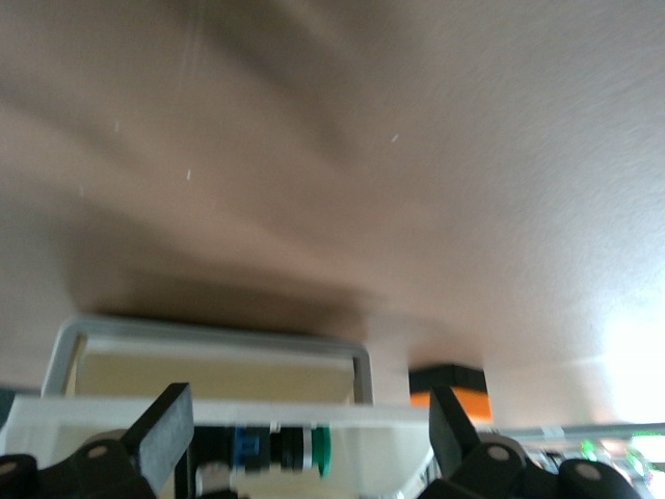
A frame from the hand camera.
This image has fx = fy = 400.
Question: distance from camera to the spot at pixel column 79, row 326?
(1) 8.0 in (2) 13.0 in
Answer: 2

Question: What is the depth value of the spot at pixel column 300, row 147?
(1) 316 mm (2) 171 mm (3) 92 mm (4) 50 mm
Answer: 2

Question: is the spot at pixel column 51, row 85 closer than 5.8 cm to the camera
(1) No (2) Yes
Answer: 1

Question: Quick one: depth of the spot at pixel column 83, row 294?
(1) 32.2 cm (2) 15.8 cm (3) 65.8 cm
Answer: 1

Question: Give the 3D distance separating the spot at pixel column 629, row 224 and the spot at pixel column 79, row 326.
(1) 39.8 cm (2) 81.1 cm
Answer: 1

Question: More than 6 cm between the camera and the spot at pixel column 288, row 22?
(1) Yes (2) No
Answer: 1

